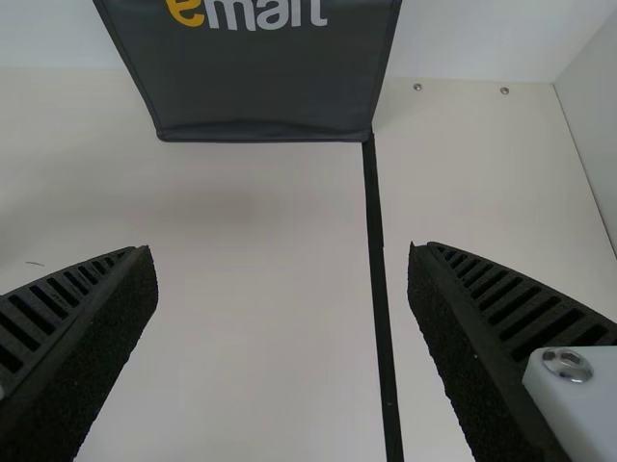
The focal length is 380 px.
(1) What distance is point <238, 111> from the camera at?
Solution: The z-distance from the camera to point <238, 111> is 47.7 centimetres.
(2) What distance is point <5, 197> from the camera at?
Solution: The z-distance from the camera to point <5, 197> is 48.1 centimetres.
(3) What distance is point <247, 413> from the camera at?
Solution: The z-distance from the camera to point <247, 413> is 38.6 centimetres.
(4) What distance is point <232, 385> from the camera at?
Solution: The z-distance from the camera to point <232, 385> is 39.7 centimetres.
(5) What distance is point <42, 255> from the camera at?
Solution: The z-distance from the camera to point <42, 255> is 45.1 centimetres.
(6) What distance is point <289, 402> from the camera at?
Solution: The z-distance from the camera to point <289, 402> is 39.2 centimetres.
